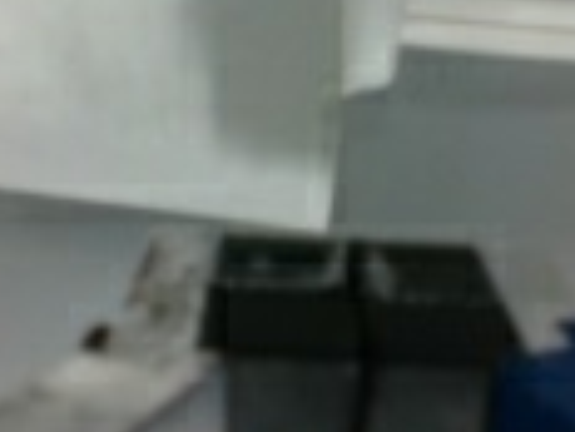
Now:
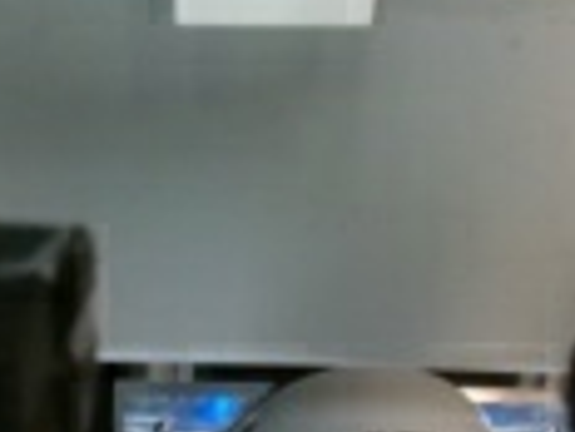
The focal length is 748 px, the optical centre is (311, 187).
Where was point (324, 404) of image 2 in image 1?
out of view
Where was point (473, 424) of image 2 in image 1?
out of view
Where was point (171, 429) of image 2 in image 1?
out of view
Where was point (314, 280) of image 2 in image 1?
out of view
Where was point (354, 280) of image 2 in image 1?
out of view
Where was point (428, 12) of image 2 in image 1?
[478, 101]
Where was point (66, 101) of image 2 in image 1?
out of view
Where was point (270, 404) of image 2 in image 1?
out of view
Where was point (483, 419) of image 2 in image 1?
out of view
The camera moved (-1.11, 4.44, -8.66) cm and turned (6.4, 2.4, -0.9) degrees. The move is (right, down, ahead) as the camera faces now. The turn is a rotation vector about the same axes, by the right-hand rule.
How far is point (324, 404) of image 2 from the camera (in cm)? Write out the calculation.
Same point in image 1: out of view, so can't triangulate
Depth ≈ 35.4 cm
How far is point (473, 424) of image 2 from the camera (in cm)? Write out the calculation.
Same point in image 1: out of view, so can't triangulate
Depth ≈ 37.0 cm
